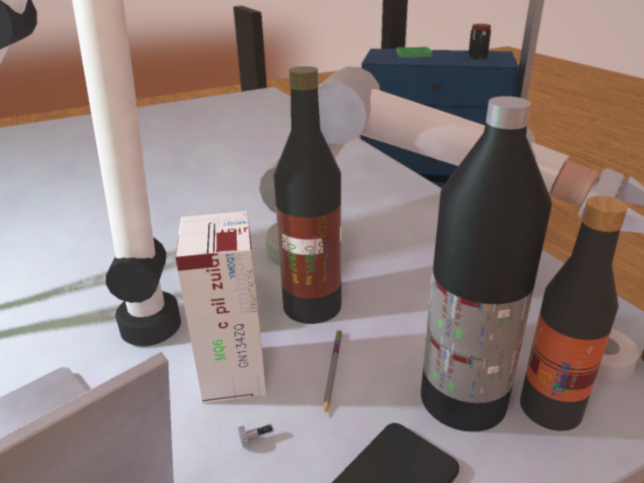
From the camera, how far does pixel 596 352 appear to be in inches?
18.63

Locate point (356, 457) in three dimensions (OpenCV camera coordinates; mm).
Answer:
(32, 197, 494)

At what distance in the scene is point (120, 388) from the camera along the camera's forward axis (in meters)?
0.295

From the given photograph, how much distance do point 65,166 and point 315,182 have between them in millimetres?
769

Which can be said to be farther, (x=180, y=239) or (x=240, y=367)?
(x=240, y=367)

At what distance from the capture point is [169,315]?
2.087 feet

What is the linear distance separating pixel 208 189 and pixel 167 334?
42.3cm

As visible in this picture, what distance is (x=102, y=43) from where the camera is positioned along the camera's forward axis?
47.5cm

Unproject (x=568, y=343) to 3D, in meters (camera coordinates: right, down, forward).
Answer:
(0.215, 0.089, 0.471)

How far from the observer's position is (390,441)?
1.663 ft

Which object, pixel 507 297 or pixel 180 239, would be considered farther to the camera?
pixel 180 239

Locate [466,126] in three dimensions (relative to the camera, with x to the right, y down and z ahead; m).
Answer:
(0.181, -0.145, 0.673)

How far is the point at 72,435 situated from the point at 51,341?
1.340 ft

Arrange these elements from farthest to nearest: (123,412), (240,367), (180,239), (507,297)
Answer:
(240,367), (180,239), (507,297), (123,412)

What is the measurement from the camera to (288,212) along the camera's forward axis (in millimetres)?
595

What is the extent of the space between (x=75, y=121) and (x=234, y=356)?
1.088m

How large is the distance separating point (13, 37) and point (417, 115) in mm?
441

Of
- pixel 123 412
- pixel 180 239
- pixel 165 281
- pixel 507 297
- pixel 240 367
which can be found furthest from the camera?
pixel 165 281

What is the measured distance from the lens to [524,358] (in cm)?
60.9

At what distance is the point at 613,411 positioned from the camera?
1.778 feet

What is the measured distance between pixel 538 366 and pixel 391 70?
1.853 metres

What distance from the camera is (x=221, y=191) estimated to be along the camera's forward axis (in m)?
1.000
